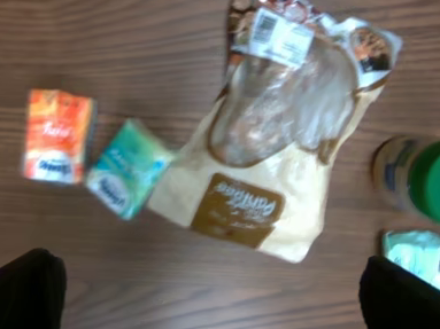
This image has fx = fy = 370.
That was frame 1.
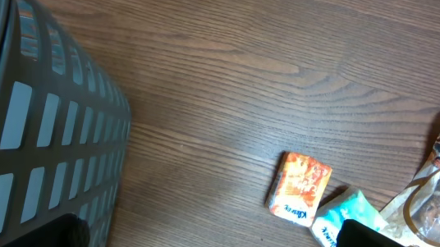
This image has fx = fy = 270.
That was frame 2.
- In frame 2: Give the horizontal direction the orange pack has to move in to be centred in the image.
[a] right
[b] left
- [b] left
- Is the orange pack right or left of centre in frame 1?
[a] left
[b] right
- [a] left
